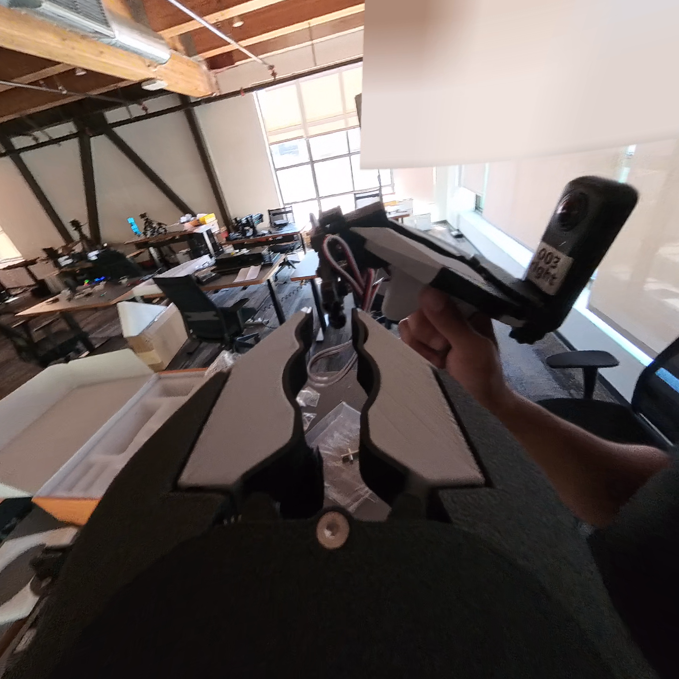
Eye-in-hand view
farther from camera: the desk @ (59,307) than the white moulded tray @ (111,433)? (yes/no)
Yes
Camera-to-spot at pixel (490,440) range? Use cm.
7.3 centimetres
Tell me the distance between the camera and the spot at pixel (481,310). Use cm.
20.2 centimetres
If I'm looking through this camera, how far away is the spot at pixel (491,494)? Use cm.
6.2 centimetres
